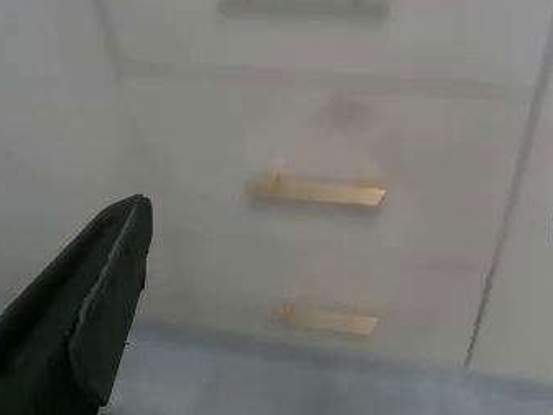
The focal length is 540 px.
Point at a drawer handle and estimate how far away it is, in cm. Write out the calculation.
Location: (308, 318)
Edge pixels: (277, 311), (374, 327)
Apparent span = √((374 - 277)² + (327 - 311)²) = 98 px
Physical span ≈ 14.0 cm
Distance = focal length · physical span / apparent span = 540 · 14.0 / 98 = 77.1 cm
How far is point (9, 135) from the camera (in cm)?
64.1
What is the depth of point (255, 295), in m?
0.759
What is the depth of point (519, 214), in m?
0.565
